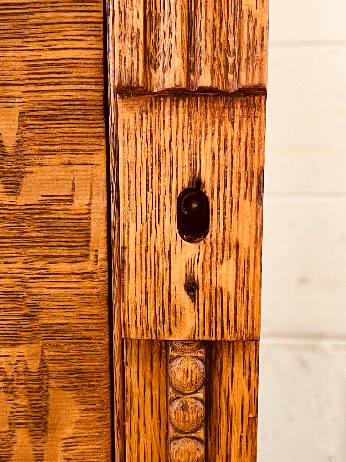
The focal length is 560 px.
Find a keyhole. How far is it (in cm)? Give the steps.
Position in the image: (193, 214)
Edges: (192, 242), (197, 180)
Size in pixels = √((197 − 192)² + (242 − 180)²) = 62 px
Actual size ≈ 2.7 cm
Depth = focal length × actual size ÷ size in pixels = 560 × 2.7 ÷ 62 = 24.4 cm
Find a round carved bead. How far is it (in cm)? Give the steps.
Position in the image: (187, 374)
Edges: (178, 357), (195, 391)
Size in pixels = √((195 − 178)² + (391 − 357)²) = 38 px
Actual size ≈ 1.6 cm
Depth = focal length × actual size ÷ size in pixels = 560 × 1.6 ÷ 38 = 23.6 cm
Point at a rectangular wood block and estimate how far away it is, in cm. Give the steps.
Position in the image: (152, 215)
Edges: (191, 97), (191, 337)
Size in pixels = 337 − 97 = 240 px
Actual size ≈ 10.2 cm
Depth = focal length × actual size ÷ size in pixels = 560 × 10.2 ÷ 240 = 23.8 cm
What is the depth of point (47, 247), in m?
0.254
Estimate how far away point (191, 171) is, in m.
0.236
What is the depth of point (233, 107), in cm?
23.4
